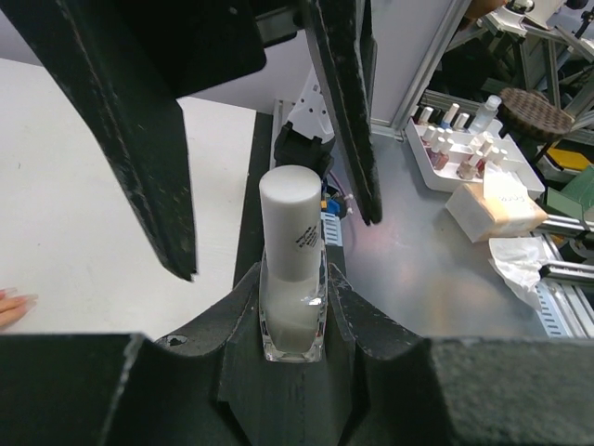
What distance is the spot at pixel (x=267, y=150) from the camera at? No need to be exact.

Looks like 72 cm.

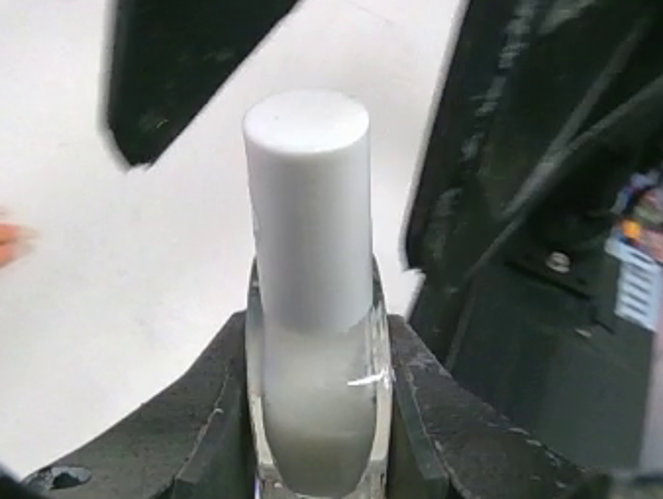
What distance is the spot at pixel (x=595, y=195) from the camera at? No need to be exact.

Looks like 56 cm.

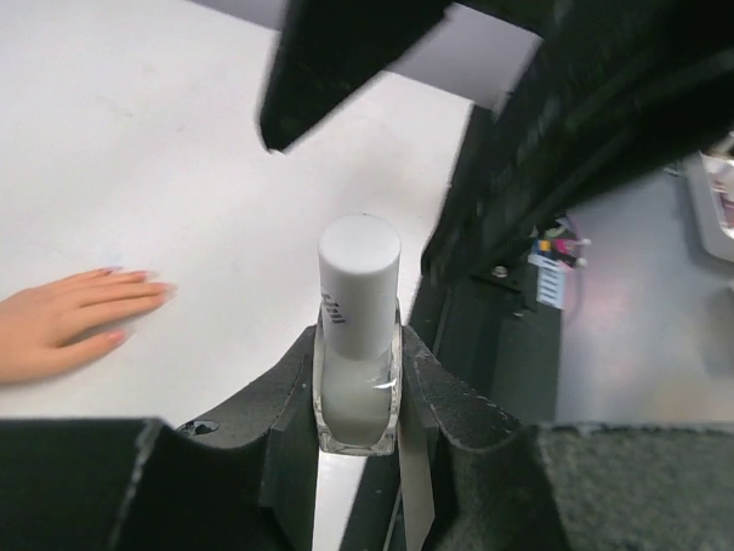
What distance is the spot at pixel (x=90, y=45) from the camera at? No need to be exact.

Looks like 66 cm.

